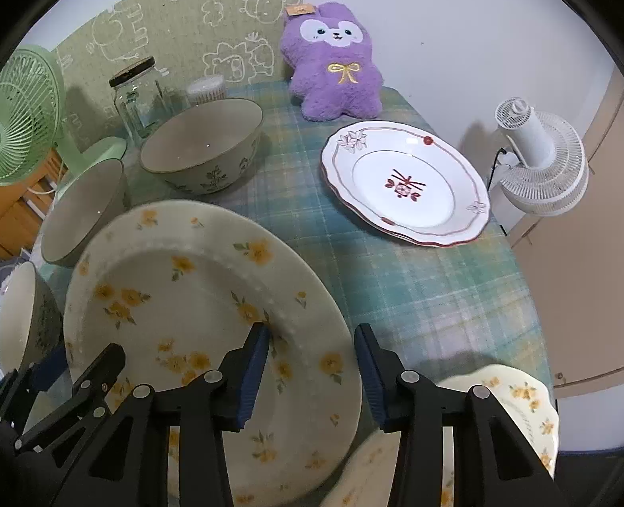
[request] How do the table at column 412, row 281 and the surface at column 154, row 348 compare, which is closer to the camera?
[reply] the surface at column 154, row 348
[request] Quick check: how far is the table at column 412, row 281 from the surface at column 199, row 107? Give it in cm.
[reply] 27.9 cm
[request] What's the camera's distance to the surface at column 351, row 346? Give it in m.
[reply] 0.104 m
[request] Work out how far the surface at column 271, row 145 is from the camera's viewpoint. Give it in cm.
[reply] 27.5 cm
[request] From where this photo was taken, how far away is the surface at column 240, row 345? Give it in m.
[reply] 0.127 m
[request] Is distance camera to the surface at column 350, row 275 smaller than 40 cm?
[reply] yes
